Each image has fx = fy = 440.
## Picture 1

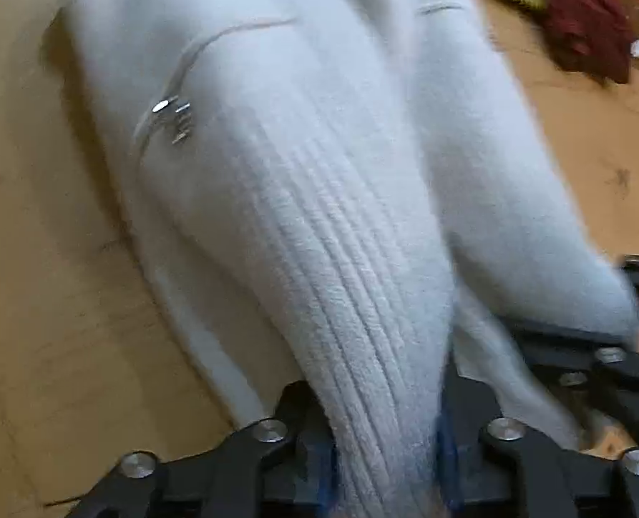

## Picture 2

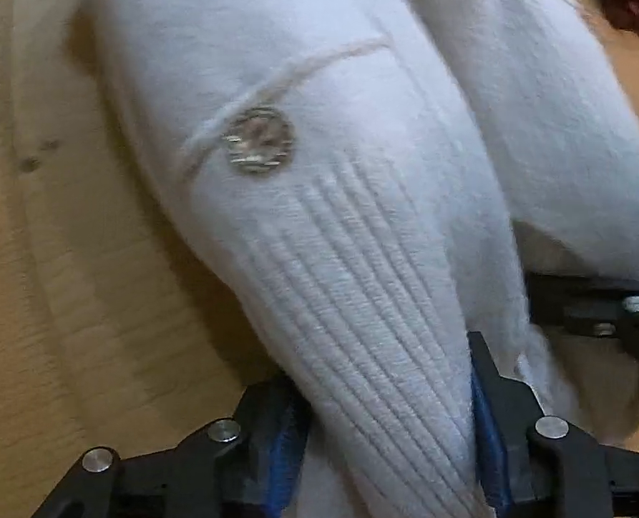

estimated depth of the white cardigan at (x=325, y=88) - 8cm
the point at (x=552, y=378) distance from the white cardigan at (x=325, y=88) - 12cm
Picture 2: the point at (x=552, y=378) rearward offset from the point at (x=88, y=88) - 2cm
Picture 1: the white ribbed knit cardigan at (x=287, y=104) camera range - 10cm
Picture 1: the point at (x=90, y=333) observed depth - 14cm
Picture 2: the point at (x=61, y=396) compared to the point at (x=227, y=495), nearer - the point at (x=227, y=495)
